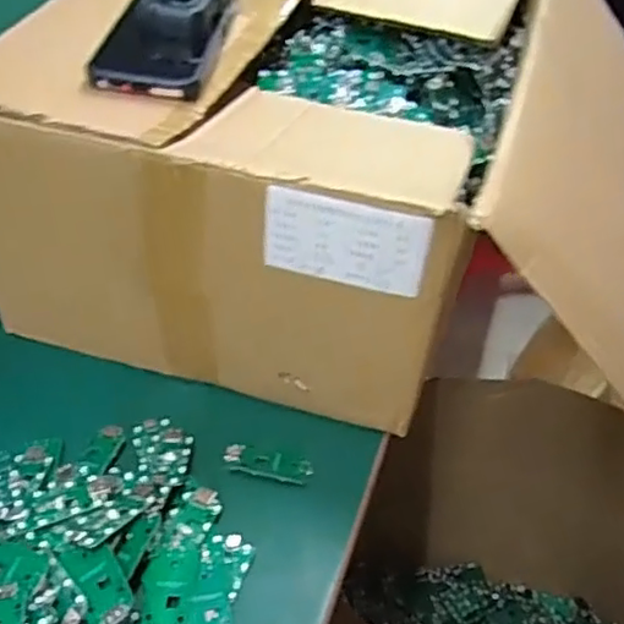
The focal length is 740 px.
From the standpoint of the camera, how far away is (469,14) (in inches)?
27.44

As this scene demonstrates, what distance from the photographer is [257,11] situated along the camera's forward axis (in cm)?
64.9

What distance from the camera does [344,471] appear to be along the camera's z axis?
1.779 ft

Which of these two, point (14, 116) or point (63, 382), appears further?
point (63, 382)

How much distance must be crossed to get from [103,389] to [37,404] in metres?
0.057

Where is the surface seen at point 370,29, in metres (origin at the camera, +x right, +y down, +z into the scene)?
(0.053, -0.263, 0.735)

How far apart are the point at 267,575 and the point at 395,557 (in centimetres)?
60.9

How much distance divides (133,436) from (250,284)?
156 mm

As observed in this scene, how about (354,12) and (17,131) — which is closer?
(17,131)

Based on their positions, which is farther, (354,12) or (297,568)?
(354,12)

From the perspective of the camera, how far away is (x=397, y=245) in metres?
0.453

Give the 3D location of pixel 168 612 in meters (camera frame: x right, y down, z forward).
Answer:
(-0.092, 0.192, 0.452)

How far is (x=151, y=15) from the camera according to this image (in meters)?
0.558

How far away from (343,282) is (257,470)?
0.520ft

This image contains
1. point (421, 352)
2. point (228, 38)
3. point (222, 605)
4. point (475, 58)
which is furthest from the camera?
point (475, 58)

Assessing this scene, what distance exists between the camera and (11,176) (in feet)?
1.692

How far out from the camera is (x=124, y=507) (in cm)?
47.9

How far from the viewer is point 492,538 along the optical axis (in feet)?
3.724

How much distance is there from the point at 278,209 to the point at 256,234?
0.086ft

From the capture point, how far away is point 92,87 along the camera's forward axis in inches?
20.52

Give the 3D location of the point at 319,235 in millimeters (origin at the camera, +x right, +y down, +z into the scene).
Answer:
(4, -46, 466)

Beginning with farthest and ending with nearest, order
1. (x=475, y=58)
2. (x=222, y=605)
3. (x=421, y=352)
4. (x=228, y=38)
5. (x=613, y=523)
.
(x=613, y=523) > (x=475, y=58) > (x=228, y=38) > (x=421, y=352) > (x=222, y=605)

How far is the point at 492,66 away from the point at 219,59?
265 millimetres
